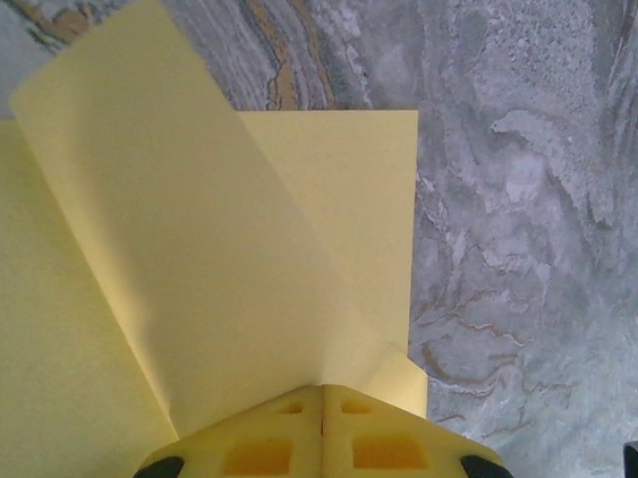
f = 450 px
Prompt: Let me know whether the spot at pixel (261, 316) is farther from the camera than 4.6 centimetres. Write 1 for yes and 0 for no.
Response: 1

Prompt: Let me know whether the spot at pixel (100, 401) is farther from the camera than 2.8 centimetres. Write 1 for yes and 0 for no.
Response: 1

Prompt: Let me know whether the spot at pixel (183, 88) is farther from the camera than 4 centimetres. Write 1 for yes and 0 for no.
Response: 1

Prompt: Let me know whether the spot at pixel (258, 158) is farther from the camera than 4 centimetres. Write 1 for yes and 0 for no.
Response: 1

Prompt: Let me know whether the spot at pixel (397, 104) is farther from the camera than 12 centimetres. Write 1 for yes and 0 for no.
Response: 0

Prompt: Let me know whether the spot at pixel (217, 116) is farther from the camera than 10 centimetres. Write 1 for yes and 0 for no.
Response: 0

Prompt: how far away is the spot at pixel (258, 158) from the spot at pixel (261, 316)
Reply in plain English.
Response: Roughly 2.7 centimetres.

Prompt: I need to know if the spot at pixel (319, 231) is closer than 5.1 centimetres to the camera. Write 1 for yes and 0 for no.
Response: 0

